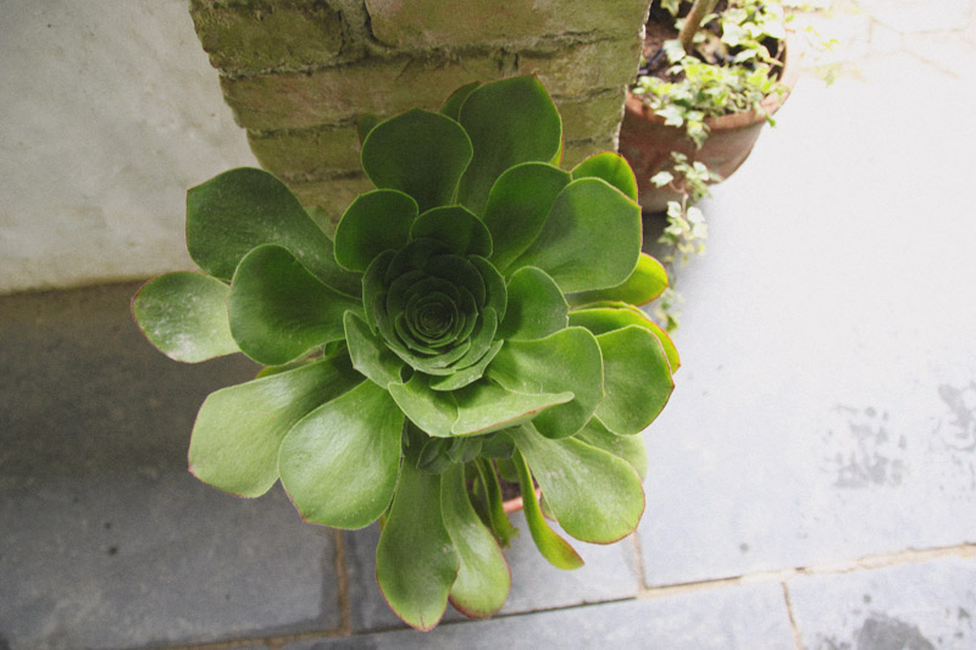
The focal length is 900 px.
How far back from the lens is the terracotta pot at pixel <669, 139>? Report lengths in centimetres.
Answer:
115.9 centimeters
